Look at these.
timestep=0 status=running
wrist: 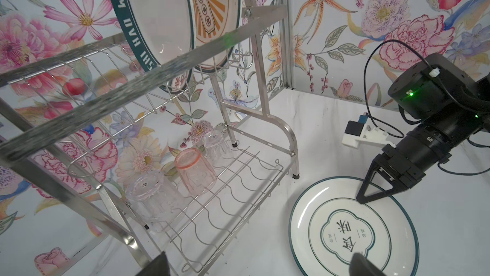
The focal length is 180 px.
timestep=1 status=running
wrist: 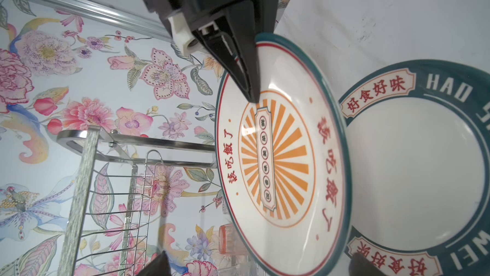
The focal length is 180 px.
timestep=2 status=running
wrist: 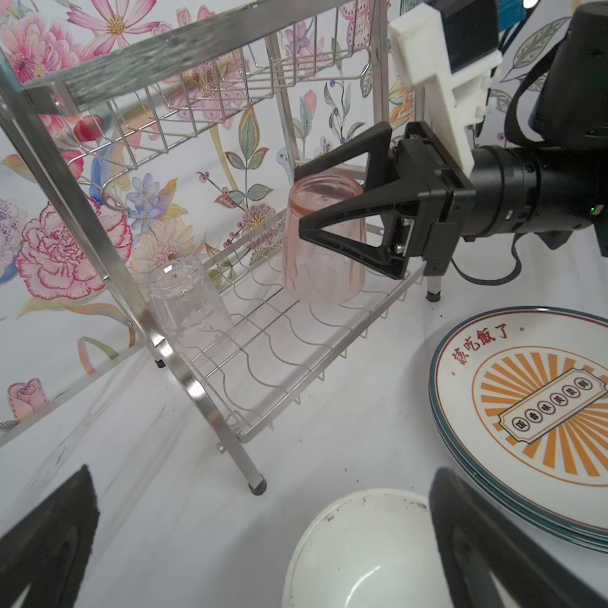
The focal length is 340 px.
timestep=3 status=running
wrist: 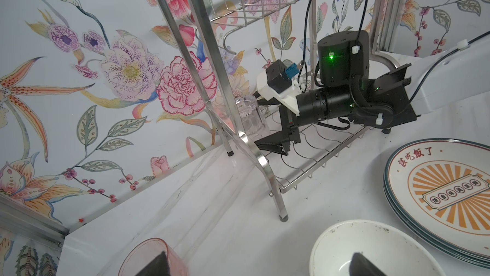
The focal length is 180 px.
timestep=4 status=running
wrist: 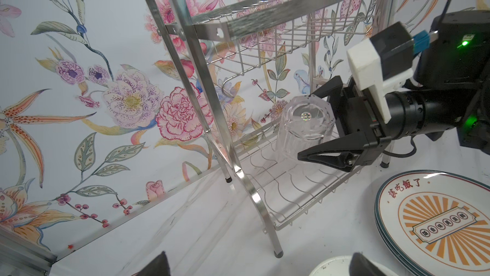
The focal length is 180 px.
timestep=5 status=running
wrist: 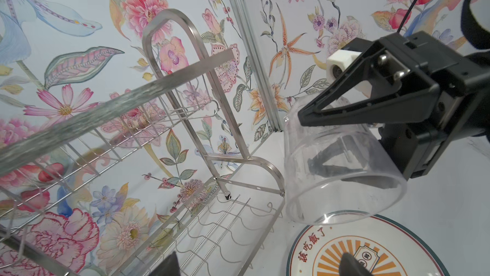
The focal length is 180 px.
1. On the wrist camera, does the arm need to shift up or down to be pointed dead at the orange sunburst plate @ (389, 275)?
down
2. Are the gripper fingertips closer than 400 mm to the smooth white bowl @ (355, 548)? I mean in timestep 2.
yes
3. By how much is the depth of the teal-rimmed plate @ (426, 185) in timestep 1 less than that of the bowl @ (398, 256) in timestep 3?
38 mm
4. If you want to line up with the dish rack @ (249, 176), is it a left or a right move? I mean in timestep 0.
left
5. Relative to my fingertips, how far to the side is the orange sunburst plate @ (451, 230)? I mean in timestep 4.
303 mm to the right
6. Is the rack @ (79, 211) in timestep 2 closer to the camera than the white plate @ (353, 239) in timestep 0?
yes
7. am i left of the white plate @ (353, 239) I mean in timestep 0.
yes
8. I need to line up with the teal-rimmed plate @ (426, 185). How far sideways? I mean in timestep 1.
151 mm to the right
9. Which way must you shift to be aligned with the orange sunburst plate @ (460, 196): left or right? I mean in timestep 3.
right
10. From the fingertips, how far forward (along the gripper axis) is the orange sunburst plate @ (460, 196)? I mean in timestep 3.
165 mm
